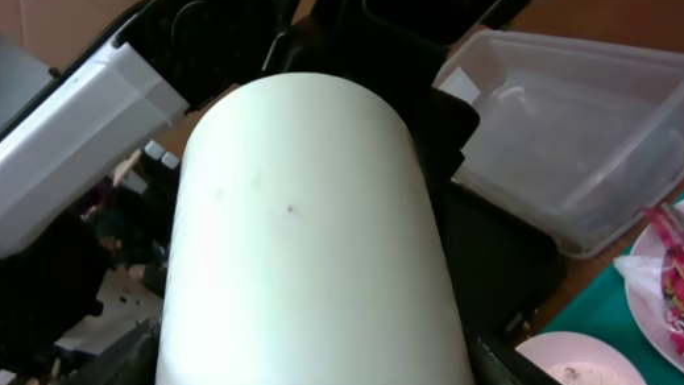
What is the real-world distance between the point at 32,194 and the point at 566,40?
0.55 metres

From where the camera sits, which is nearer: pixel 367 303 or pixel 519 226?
pixel 367 303

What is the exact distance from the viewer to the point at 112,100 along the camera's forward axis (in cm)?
22.2

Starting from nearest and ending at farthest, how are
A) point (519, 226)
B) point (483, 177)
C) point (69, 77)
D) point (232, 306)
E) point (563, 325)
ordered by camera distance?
point (232, 306)
point (69, 77)
point (563, 325)
point (519, 226)
point (483, 177)

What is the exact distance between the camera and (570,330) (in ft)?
1.39

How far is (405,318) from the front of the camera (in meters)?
0.07

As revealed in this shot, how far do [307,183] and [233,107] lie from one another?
3.1 cm

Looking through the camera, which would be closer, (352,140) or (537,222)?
(352,140)

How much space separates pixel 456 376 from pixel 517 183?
1.756ft

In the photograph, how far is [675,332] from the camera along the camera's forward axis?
13.58 inches

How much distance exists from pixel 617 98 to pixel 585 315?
0.26 m

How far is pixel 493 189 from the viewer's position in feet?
1.69

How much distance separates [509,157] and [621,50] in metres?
0.19

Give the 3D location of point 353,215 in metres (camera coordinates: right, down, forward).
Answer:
(0.002, 0.004, 0.081)

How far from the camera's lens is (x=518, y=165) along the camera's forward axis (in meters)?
0.58

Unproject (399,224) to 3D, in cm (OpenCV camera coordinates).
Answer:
(1.1, 0.6, 8.6)

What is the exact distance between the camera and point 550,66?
566 mm

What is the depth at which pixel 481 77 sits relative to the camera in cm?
66.2

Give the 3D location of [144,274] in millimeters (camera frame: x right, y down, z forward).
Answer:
(-182, 76, 381)

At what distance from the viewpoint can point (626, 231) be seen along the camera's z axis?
0.45 metres

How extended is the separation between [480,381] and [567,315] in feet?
1.33

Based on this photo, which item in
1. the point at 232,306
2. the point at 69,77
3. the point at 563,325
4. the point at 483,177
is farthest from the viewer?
the point at 483,177

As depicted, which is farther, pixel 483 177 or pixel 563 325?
pixel 483 177
